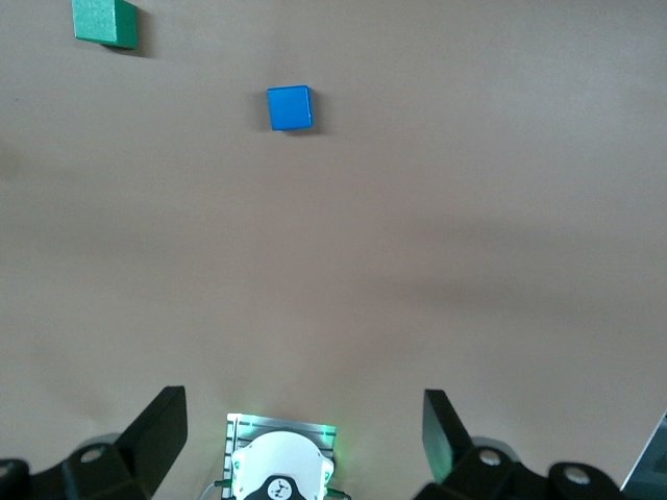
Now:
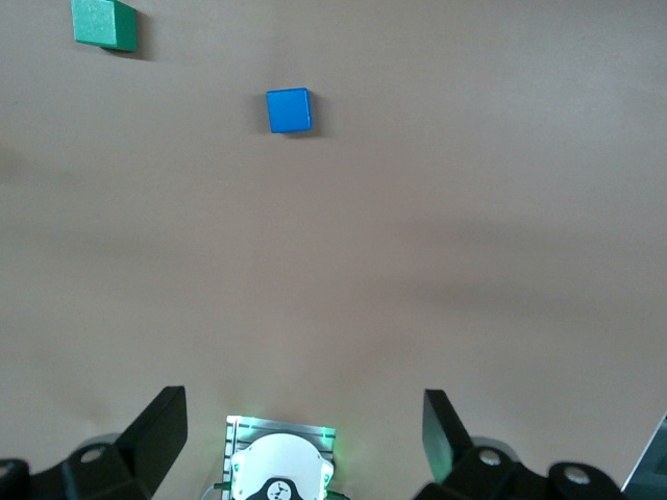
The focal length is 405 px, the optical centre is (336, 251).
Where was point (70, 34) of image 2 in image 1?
[70, 31]
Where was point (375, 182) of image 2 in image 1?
[376, 180]
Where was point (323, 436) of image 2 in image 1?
[324, 434]
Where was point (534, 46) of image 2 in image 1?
[535, 44]
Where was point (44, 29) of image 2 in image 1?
[44, 26]
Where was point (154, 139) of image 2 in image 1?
[155, 136]
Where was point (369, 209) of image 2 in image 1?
[370, 207]
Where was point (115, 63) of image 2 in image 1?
[115, 60]
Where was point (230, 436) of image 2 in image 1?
[231, 434]
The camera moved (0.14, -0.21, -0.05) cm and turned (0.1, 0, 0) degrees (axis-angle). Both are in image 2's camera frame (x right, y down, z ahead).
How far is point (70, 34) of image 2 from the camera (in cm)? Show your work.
In image 1: (70, 31)
Lens distortion: small
Corrected for the turn = (70, 31) rotated by (-0.1, 0, 0) degrees = (70, 32)
Shift in y = 32 - 34 = -2 px, too small to triangulate
Depth: about 50.4 cm
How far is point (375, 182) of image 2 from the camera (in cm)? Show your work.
In image 1: (376, 180)
Lens distortion: small
Corrected for the turn = (376, 180) rotated by (-0.1, 0, 0) degrees = (376, 181)
Shift in x = 376 - 375 = 1 px, too small to triangulate
Depth: about 57.3 cm
